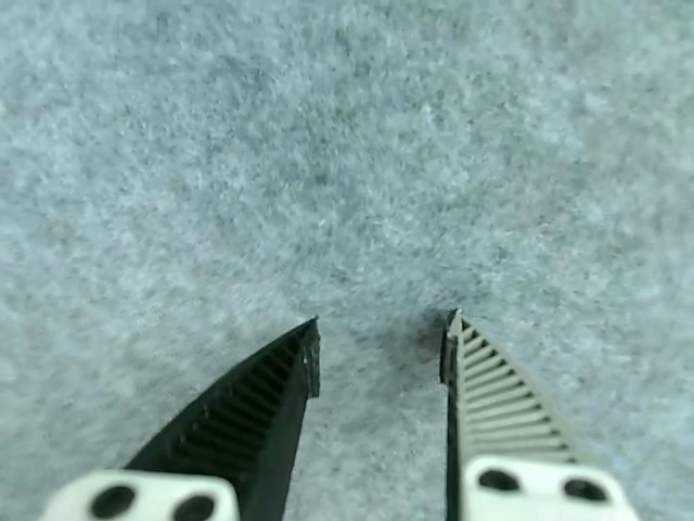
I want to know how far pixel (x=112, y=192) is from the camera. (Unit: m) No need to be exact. Around 0.12 m.
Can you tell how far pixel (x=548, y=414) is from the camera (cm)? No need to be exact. The camera is 9 cm from pixel (x=548, y=414).
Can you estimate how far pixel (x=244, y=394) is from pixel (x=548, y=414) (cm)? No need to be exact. Approximately 6 cm.
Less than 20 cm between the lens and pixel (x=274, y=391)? yes
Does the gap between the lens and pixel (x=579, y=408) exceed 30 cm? no
